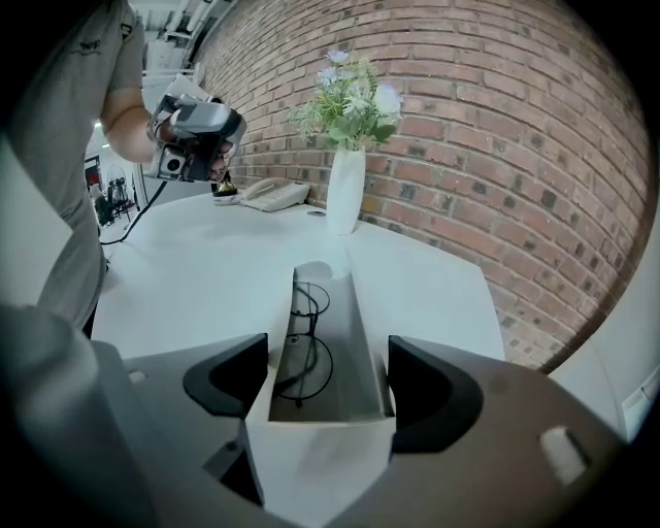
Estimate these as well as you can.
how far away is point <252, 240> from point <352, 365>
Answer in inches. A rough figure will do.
11 in
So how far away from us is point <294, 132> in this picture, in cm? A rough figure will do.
49 cm
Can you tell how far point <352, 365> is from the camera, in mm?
122 mm
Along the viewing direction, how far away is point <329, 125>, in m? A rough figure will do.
0.20 m
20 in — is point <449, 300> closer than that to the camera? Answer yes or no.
yes
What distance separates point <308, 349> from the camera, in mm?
129 mm
